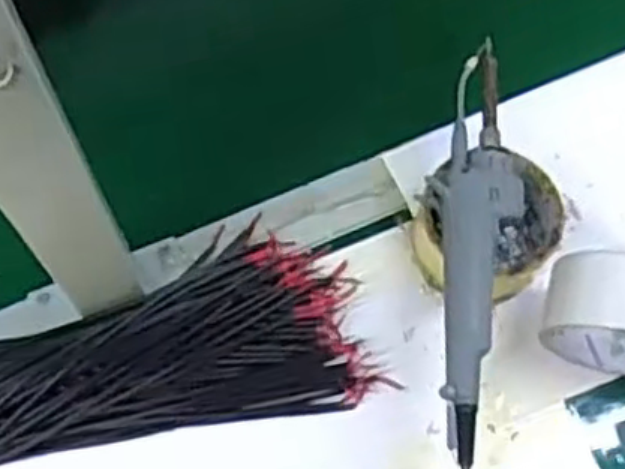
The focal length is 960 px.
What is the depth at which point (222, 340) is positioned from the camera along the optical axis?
56.8 cm

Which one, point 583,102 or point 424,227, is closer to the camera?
point 424,227

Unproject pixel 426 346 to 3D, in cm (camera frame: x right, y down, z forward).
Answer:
(7.0, 6.9, 59.5)

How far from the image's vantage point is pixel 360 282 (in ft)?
1.96

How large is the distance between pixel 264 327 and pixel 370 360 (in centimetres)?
6.7

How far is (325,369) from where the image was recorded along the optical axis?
0.58 m

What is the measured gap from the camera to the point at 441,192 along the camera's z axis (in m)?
0.56

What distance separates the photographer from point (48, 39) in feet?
2.38

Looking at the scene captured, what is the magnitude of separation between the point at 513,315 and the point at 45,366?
0.28m

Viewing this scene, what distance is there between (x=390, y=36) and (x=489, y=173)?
0.824ft

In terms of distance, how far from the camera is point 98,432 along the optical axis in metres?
0.56

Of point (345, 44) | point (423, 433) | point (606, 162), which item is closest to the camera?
point (423, 433)

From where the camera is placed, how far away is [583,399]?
0.59 metres

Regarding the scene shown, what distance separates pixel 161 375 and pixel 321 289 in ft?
0.36

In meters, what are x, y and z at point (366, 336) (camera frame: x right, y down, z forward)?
(0.033, 0.064, 0.602)

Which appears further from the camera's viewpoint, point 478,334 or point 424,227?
point 424,227

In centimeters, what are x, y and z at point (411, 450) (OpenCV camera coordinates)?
(5.9, 12.9, 57.5)

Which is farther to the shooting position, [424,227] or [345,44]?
[345,44]

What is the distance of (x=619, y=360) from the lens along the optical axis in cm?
59.5

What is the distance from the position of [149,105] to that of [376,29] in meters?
0.19

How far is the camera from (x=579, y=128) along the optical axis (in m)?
0.65

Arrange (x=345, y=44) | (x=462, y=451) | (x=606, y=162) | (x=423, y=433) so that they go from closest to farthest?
1. (x=462, y=451)
2. (x=423, y=433)
3. (x=606, y=162)
4. (x=345, y=44)

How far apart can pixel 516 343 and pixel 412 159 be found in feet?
0.45
